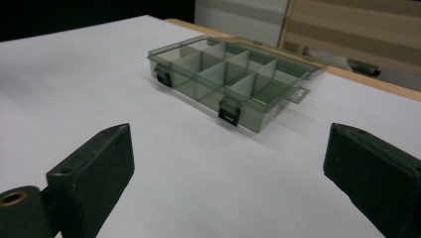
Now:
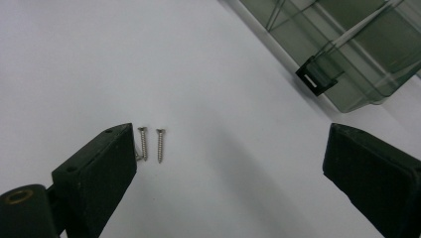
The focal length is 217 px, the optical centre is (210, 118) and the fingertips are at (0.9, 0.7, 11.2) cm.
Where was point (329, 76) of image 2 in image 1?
[233, 106]
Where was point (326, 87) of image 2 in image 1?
[236, 116]
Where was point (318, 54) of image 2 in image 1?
[223, 97]
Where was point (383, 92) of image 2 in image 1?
[269, 104]
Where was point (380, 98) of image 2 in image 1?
[269, 110]
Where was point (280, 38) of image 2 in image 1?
[206, 102]
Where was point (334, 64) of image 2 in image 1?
[234, 99]
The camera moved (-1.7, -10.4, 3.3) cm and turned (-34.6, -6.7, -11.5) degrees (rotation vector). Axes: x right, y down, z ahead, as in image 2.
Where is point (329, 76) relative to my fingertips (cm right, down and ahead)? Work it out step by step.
Match in image 1: (233, 106)
Lens distortion: small
With the camera's turn undone = (233, 106) rotated by (34.6, 6.7, 11.5) degrees = (288, -41)
Parallax in y = -41 - 76 = -117 px
Pixels from centre = -41 - 118 = -159 px
Depth = (focal length * move down - pixels from centre * move ahead) / parallax = (217 * (-10.4) - (-159) * 3.3) / (-117) = (-2256.8 - (-524.7)) / (-117) = -1732.1 / (-117) = 14.8 cm
Right of the camera = (x - centre x) * depth / focal length = (329 - 210) * 14.8 / 217 = 8.1 cm
Down from the camera = (y - centre y) * depth / focal length = (76 - 118) * 14.8 / 217 = -2.9 cm
From the fingertips = (right, down, depth) - fingertips = (8.1, -2.9, 14.8) - (0.9, 0.7, 11.2) = (7.2, -3.6, 3.6) cm
Would the fingertips close on that exact spot? no
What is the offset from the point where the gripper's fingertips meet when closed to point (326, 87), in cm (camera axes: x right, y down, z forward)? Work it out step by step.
Match in image 1: (236, 116)
Lens distortion: small
With the camera's turn undone = (236, 116) rotated by (34.6, 6.7, 11.5) degrees = (287, -25)
Parallax in y = -25 - 87 = -112 px
Pixels from centre = -25 - 118 = -143 px
Depth = (focal length * move down - pixels from centre * move ahead) / parallax = (217 * (-10.4) - (-143) * 3.3) / (-112) = (-2256.8 - (-471.9)) / (-112) = -1784.9 / (-112) = 15.9 cm
Right of the camera = (x - centre x) * depth / focal length = (326 - 210) * 15.9 / 217 = 8.5 cm
Down from the camera = (y - centre y) * depth / focal length = (87 - 118) * 15.9 / 217 = -2.3 cm
From the fingertips = (right, down, depth) - fingertips = (8.5, -2.3, 15.9) - (0.9, 0.7, 11.2) = (7.6, -3.0, 4.7) cm
Would the fingertips close on that exact spot? no
